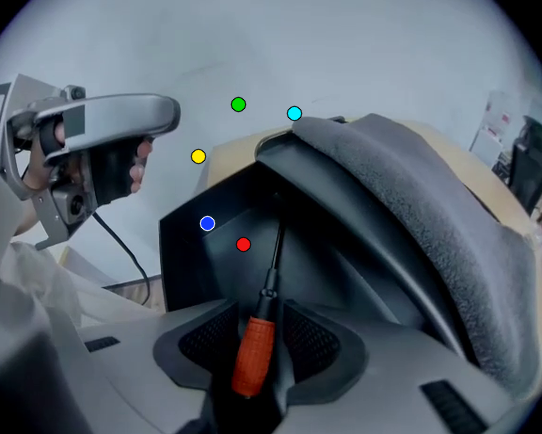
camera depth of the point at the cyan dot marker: 15 in
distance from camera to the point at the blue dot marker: 6 in
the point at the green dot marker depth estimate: 13 in
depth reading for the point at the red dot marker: 6 in
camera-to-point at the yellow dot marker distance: 16 in
